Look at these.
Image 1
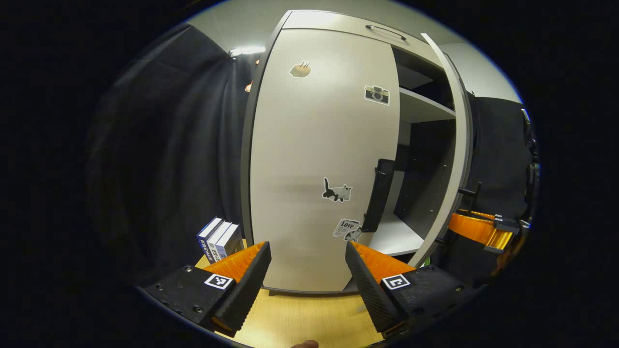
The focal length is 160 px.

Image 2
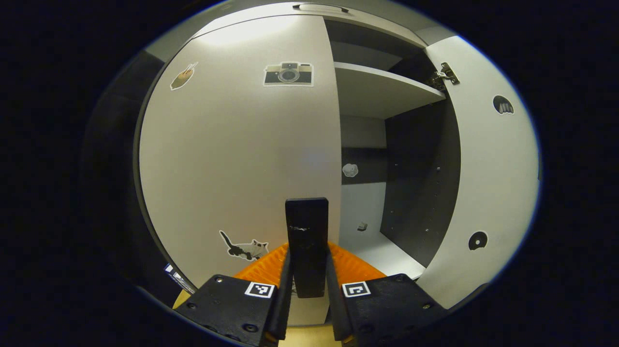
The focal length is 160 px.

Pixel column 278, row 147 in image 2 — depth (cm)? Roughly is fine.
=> 12
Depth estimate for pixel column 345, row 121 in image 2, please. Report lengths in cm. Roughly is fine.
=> 40
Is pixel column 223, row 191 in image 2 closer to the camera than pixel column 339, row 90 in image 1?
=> Yes
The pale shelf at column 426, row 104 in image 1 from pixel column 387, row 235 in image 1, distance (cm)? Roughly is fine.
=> 44
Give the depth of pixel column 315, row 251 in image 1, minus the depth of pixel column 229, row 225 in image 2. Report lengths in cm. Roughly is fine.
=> 16
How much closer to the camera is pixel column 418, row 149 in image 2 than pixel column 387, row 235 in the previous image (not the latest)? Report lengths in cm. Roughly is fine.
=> 11
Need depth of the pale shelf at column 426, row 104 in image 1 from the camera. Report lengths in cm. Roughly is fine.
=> 26
